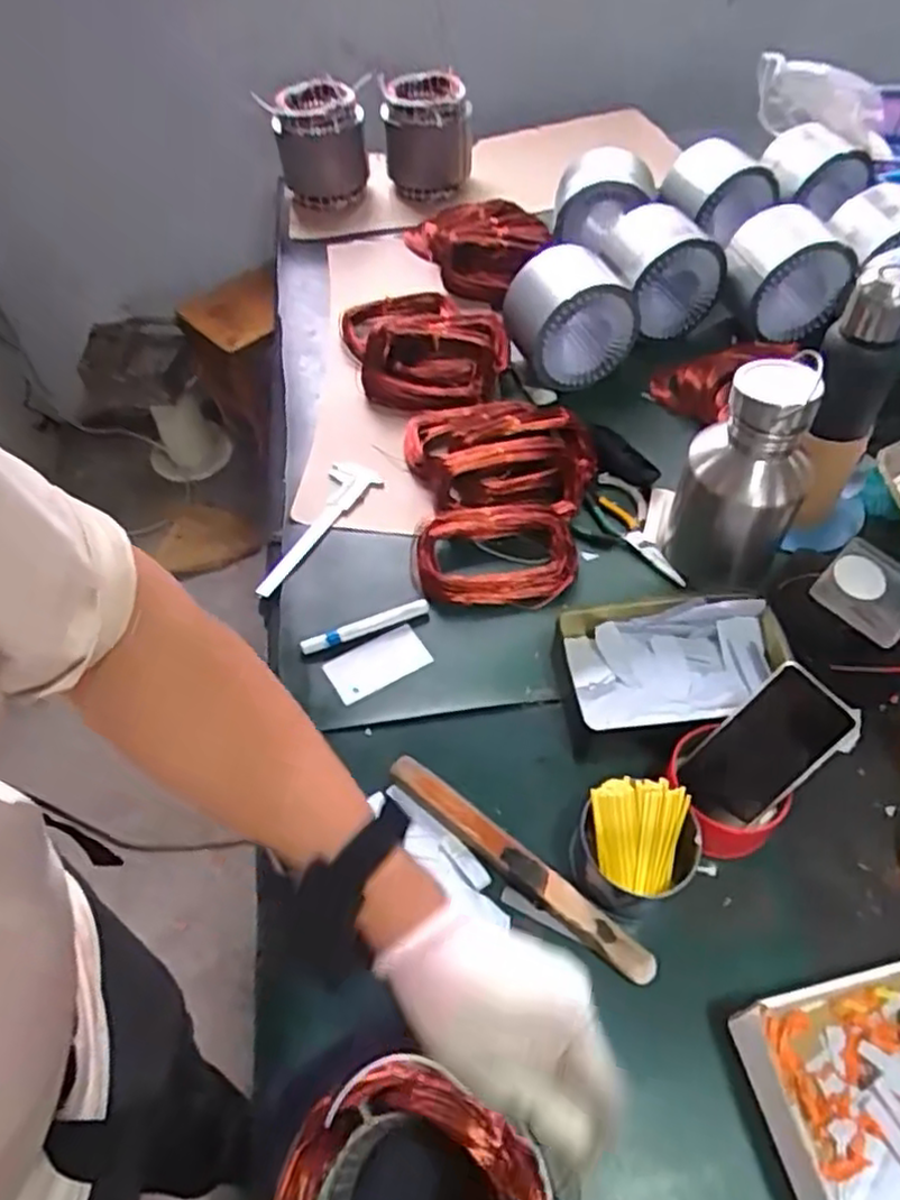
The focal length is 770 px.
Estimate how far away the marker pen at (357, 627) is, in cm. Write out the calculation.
Edge pixels: (301, 652), (429, 606)
Physical size across the line of sight ≈ 14.7 cm
Apparent size = √((429 - 301)² + (652 - 606)²) = 136 px
Depth = focal length × physical size / apparent size = 770 × 14.7 / 136 = 83.2 cm
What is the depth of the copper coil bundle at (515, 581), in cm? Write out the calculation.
Edge pixels: (413, 556), (578, 556)
Physical size across the line of sight ≈ 18.7 cm
Apparent size = 578 - 413 = 165 px
Depth = focal length × physical size / apparent size = 770 × 18.7 / 165 = 87.3 cm
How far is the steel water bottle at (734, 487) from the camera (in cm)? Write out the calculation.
Edge pixels: (782, 358), (709, 591)
Physical size across the line of sight ≈ 24.8 cm
Apparent size = √((782 - 709)² + (591 - 358)²) = 244 px
Depth = focal length × physical size / apparent size = 770 × 24.8 / 244 = 78.3 cm
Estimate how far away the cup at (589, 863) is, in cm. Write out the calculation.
Edge pixels: (568, 854), (701, 854)
Physical size across the line of sight ≈ 11.3 cm
Apparent size = 701 - 568 = 133 px
Depth = focal length × physical size / apparent size = 770 × 11.3 / 133 = 65.4 cm
